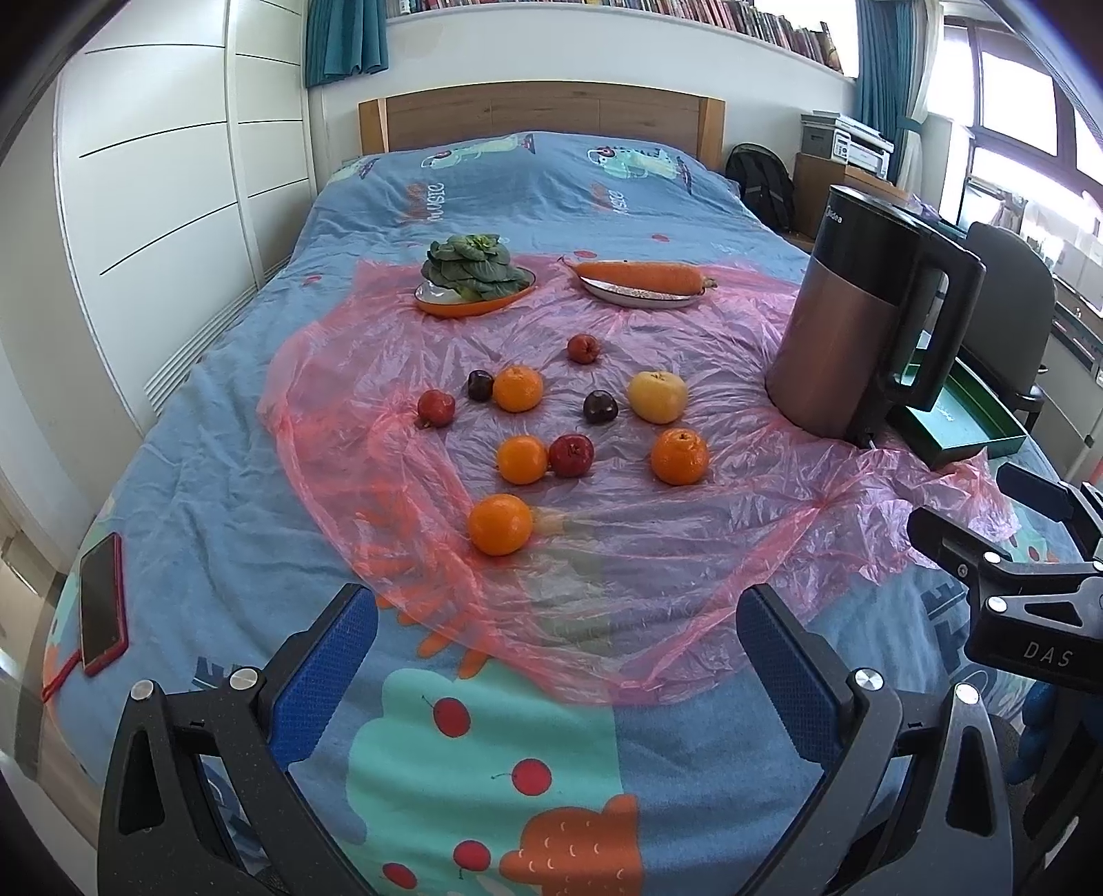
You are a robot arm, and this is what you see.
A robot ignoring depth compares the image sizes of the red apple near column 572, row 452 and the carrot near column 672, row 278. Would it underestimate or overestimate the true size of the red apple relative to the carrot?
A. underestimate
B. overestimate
B.

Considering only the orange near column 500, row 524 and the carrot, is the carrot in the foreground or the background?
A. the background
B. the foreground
A.

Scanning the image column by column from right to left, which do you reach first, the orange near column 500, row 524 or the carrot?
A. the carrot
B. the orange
A.

